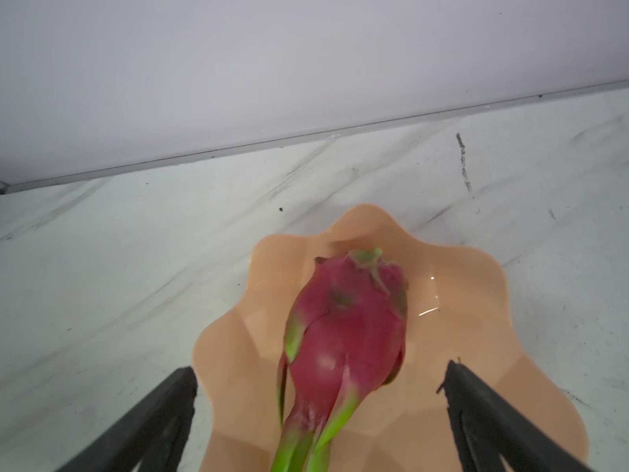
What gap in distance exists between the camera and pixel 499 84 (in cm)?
30.9

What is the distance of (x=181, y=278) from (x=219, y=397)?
160 millimetres

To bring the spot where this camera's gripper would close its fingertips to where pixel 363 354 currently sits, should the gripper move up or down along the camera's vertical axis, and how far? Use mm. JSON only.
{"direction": "down", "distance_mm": 21}

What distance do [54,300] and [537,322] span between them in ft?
1.918

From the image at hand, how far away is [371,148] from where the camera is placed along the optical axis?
1.081 ft

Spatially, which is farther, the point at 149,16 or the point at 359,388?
the point at 149,16

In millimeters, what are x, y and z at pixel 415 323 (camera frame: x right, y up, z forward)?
(86, -69, 224)

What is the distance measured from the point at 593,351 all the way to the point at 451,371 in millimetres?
205

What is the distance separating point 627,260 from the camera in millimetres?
218

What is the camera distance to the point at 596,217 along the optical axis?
0.235 m

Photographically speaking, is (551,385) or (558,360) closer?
(551,385)

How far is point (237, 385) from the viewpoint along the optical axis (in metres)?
0.237

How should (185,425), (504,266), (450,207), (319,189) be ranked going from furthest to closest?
(319,189) → (450,207) → (504,266) → (185,425)

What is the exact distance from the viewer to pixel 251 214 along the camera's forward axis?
34.3cm

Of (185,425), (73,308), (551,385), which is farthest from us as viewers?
(73,308)

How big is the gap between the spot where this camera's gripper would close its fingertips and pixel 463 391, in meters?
0.048

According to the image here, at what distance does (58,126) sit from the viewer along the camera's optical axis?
388 mm

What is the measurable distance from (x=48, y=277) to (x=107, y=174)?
0.174 meters

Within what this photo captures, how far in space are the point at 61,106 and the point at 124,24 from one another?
177mm

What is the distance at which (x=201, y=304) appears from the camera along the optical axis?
1.036 feet

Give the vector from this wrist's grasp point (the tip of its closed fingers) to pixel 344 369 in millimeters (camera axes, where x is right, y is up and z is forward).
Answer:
(18, -29, 72)

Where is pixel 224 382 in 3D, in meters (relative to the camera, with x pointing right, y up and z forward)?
(-0.079, -0.120, 0.235)

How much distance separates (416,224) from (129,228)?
15.83 inches

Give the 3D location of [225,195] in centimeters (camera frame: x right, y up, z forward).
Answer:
(-12.4, 5.3, 36.9)

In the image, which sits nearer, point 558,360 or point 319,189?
point 558,360

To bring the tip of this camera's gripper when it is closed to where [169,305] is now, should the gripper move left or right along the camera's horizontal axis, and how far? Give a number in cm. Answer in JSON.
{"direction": "left", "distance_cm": 18.0}

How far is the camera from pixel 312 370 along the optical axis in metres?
0.170
